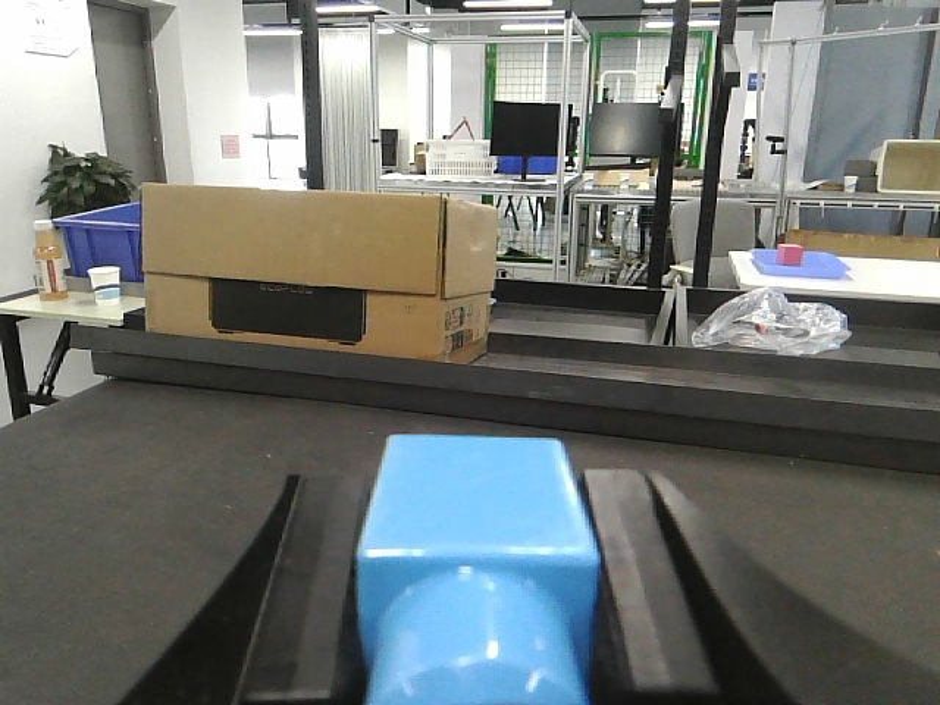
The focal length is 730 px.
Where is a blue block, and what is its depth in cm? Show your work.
Location: (479, 536)
Edges: (356, 569), (599, 569)
Size in the image = 599 − 356 = 243 px
Real size ≈ 2.8 cm
Depth = focal length × real size ÷ size in the image = 730 × 2.8 ÷ 243 = 8.4 cm
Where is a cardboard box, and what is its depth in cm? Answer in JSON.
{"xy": [316, 273], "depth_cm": 99.7}
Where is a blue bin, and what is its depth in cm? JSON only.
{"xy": [96, 238], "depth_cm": 172.7}
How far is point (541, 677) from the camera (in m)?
0.072
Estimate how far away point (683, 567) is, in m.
0.085
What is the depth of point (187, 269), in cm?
105.1
